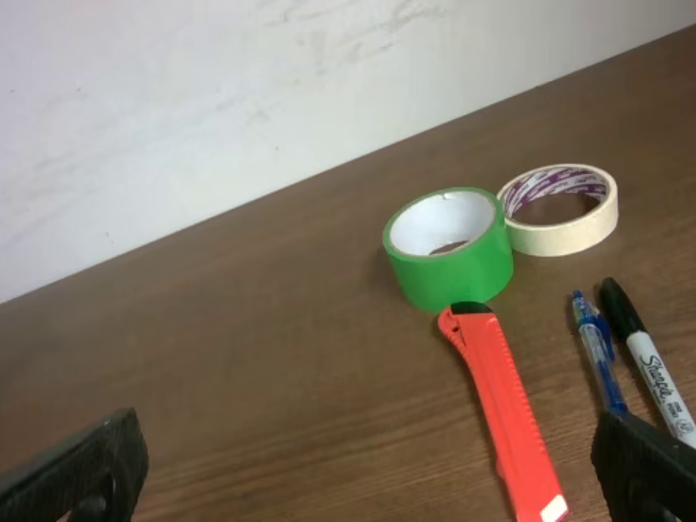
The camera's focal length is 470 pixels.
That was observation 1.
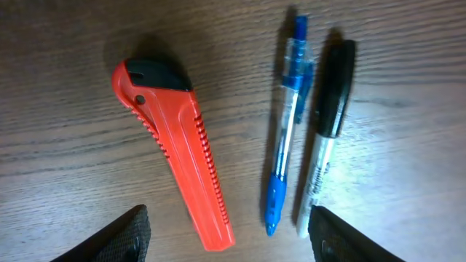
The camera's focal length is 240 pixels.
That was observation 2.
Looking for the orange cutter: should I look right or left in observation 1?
right
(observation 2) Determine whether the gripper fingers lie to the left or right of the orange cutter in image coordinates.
right
